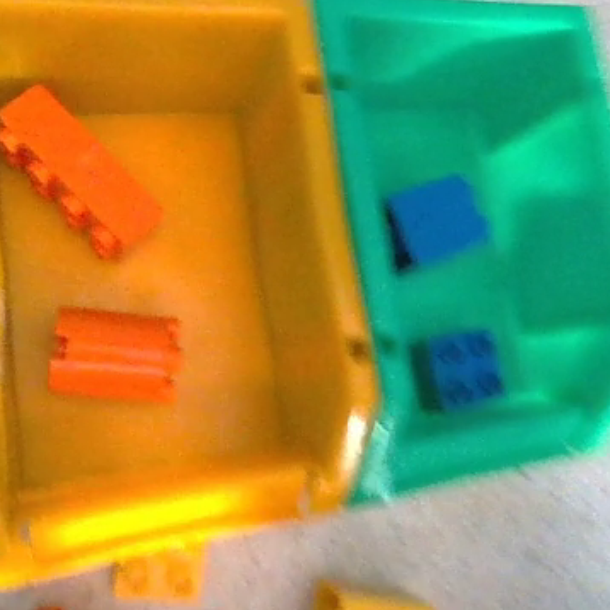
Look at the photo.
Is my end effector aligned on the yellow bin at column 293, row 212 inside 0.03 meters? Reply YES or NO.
YES.
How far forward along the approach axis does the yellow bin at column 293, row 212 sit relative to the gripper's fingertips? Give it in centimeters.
Around 14.9 centimeters.
